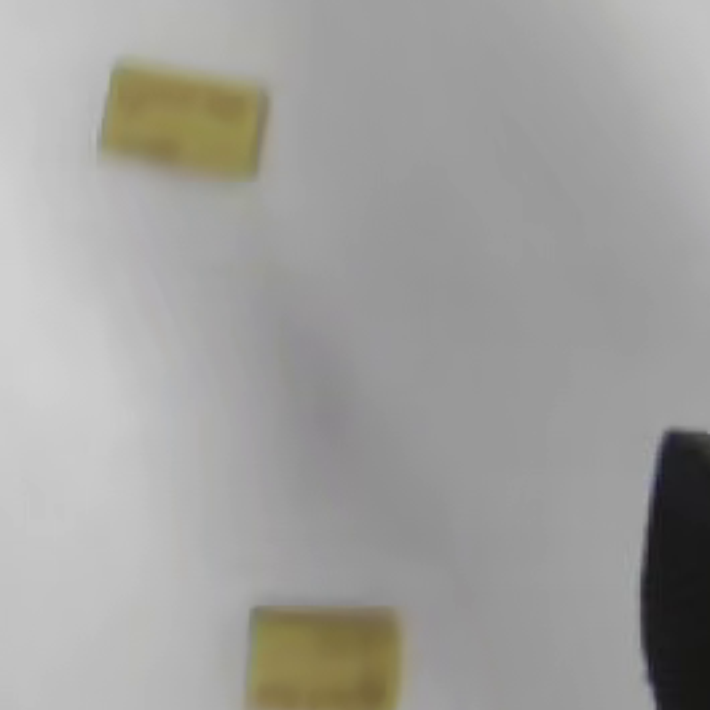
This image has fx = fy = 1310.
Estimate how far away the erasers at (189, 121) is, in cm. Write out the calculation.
Physical size ~ 3.3 cm
Edge pixels: (107, 105), (264, 136)
Size in the image = sqrt((264 - 107)**2 + (136 - 105)**2) = 160 px
Distance from the camera = focal length * physical size / size in the image = 1310 * 3.3 / 160 = 27.0 cm
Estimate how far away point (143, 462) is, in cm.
28.6
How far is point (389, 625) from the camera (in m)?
0.285
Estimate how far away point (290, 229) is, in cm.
28.4
